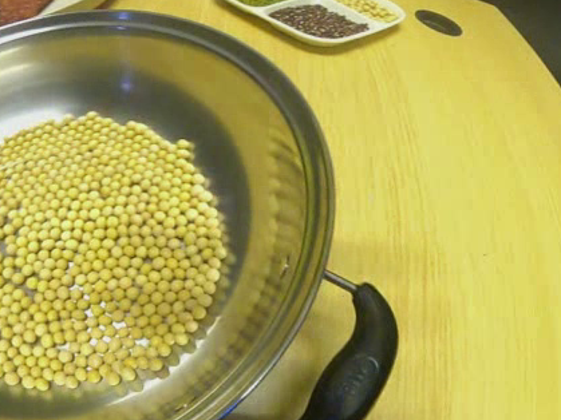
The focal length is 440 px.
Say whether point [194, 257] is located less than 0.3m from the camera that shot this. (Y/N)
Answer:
Y
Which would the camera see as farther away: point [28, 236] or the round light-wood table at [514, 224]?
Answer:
the round light-wood table at [514, 224]
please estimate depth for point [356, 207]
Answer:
roughly 25.5cm
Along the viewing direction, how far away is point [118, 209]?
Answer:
roughly 20.9cm
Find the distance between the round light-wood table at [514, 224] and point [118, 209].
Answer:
roughly 25.6cm
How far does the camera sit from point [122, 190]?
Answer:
roughly 21.6cm
